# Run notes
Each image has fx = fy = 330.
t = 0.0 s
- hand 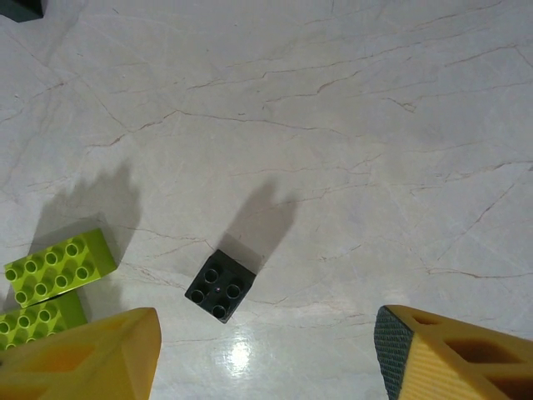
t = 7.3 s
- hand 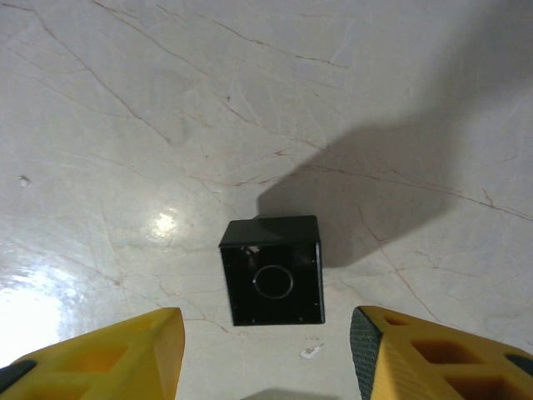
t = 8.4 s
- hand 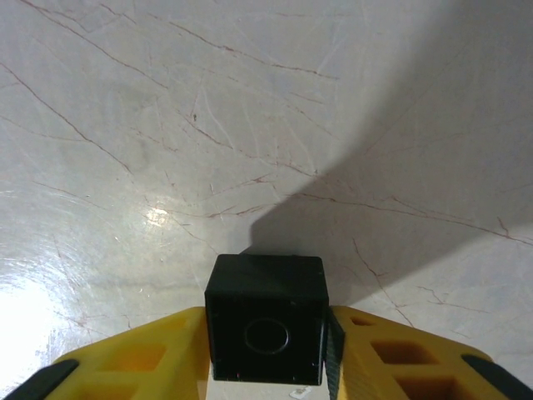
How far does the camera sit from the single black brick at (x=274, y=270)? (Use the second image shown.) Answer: Close to 105 millimeters.
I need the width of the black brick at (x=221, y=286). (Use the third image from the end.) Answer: Close to 31 millimeters.
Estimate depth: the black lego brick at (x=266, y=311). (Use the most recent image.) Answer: It's roughly 83 millimeters from the lens.
